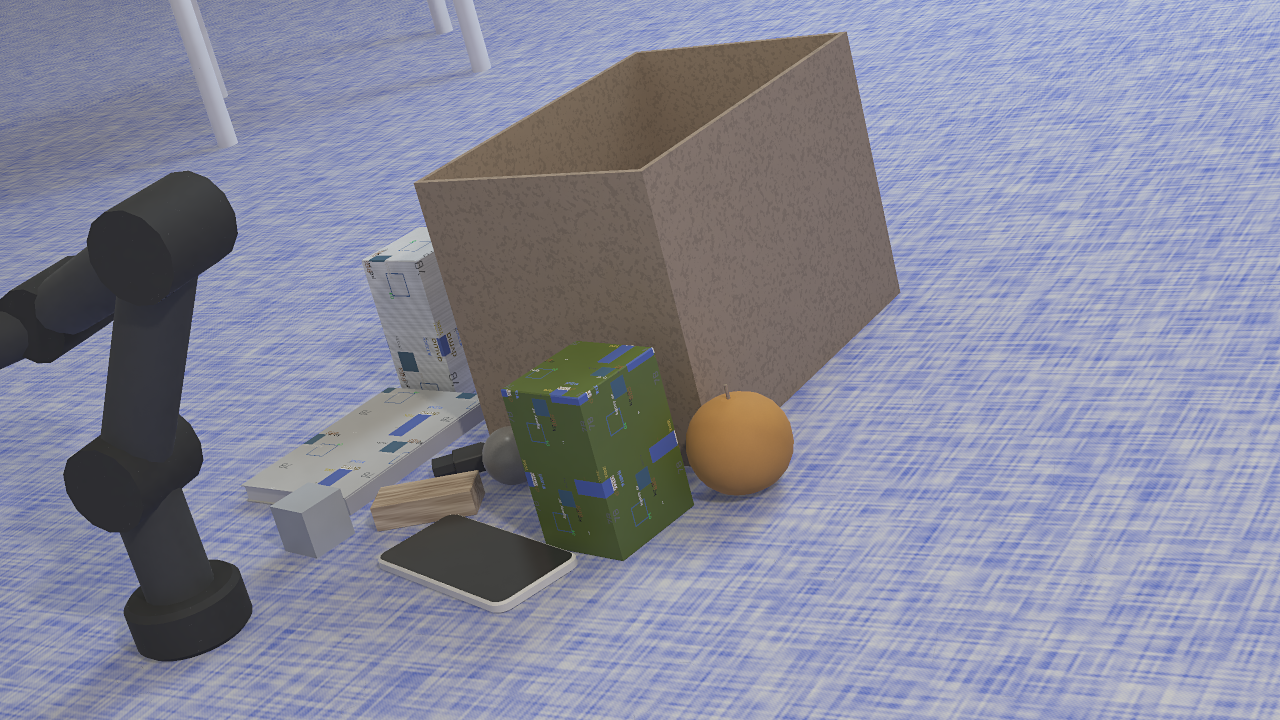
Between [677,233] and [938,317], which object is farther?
[938,317]

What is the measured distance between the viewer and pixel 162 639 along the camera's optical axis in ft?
4.013

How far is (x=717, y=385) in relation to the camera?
1.302 m

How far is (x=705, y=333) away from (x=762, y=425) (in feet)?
0.320

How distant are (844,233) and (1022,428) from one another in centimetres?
26.4

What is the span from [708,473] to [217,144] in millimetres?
1653

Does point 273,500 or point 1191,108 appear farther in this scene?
point 1191,108

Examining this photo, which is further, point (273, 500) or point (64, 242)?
point (64, 242)

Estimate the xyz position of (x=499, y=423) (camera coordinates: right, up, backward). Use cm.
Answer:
(-10.5, -4.7, -140.2)

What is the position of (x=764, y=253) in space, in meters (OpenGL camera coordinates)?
(0.090, 0.077, -1.350)

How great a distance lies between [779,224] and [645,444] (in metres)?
0.236

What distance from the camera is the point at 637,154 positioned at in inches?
61.26

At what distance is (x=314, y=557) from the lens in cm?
132.8

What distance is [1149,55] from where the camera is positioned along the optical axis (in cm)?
197.1

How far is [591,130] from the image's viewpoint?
4.933 ft

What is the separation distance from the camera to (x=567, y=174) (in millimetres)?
1261

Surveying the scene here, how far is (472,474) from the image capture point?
4.412 ft

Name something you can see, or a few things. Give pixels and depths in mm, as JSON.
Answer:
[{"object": "phone", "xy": [478, 563], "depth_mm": 1238}, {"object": "ball", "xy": [503, 457], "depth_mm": 1335}]
